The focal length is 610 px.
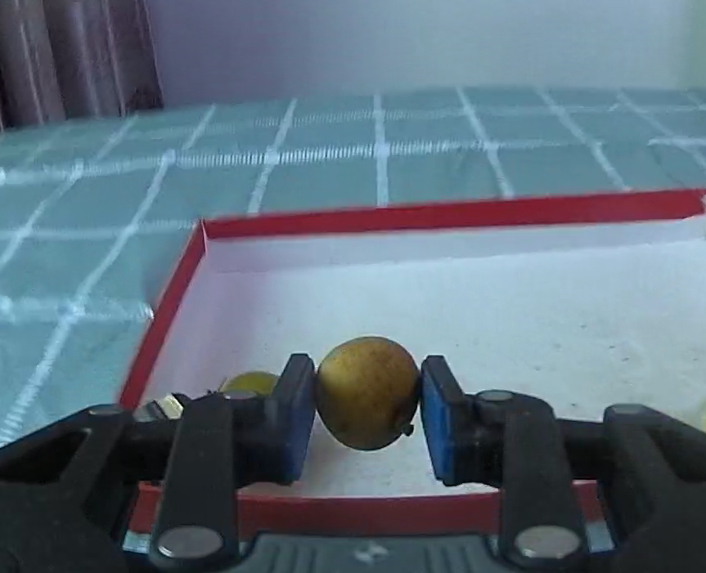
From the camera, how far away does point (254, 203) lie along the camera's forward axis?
1.404 ft

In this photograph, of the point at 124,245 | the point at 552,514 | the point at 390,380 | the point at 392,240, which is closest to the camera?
the point at 552,514

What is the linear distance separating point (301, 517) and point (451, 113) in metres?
0.47

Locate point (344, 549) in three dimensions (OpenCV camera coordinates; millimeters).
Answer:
(-1, 29, 64)

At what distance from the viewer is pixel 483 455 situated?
99 mm

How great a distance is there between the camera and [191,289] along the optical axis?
0.31 metres

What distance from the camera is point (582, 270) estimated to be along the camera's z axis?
32.6 cm

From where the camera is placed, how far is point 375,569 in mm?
61

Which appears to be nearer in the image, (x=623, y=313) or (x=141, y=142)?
(x=623, y=313)

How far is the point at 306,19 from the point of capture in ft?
3.68

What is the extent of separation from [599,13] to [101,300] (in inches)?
39.14

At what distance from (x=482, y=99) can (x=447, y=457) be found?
21.85 inches

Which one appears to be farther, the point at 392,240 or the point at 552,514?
the point at 392,240

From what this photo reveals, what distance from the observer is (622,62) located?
996mm

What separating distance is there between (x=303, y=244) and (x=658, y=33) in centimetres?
94.2

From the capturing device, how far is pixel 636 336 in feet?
0.91

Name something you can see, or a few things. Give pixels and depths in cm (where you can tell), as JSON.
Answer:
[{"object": "green tomato", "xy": [251, 382]}, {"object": "small brown-yellow pear", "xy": [366, 392], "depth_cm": 13.1}, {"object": "red tray", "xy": [452, 212], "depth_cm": 33.8}]

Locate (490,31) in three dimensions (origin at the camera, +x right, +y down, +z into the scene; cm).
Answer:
(25.4, -46.9, 104.0)
